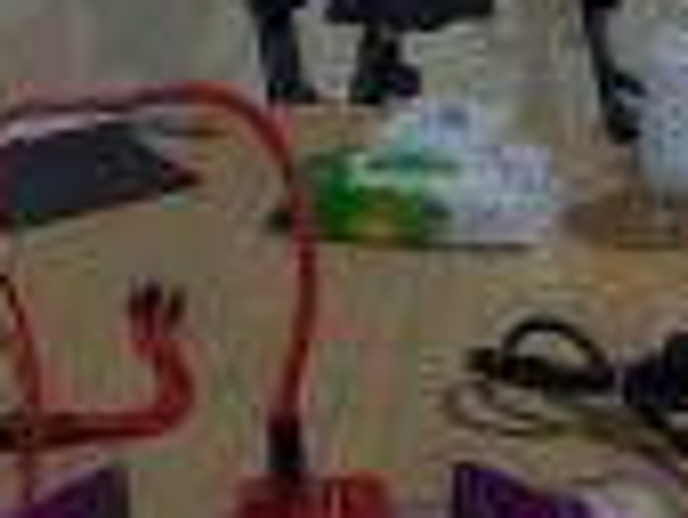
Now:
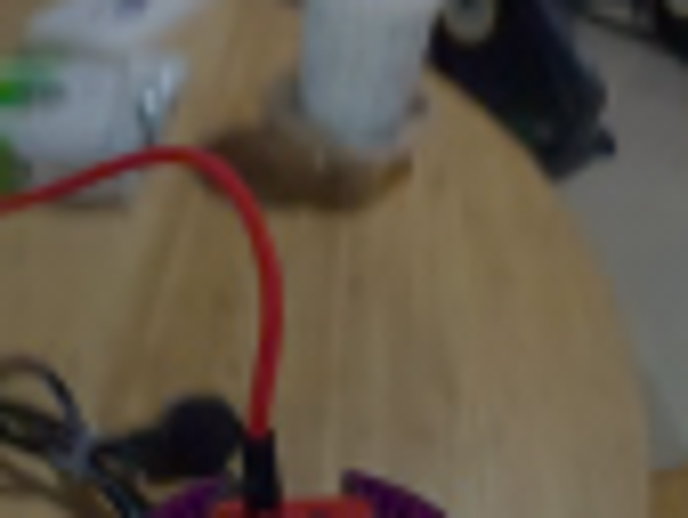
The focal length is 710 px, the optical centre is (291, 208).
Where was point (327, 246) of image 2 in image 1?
out of view
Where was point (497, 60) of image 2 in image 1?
hidden
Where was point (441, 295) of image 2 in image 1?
out of view
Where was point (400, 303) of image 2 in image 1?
out of view
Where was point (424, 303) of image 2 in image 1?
out of view
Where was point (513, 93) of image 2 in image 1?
out of view
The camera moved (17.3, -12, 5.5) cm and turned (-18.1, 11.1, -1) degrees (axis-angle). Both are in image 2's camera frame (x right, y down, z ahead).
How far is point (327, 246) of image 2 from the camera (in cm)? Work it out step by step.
Match in image 1: out of view, so can't triangulate
Estimated depth: about 42.5 cm
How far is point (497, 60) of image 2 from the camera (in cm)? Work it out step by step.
Match in image 1: hidden, so can't triangulate
Estimated depth: about 205.7 cm
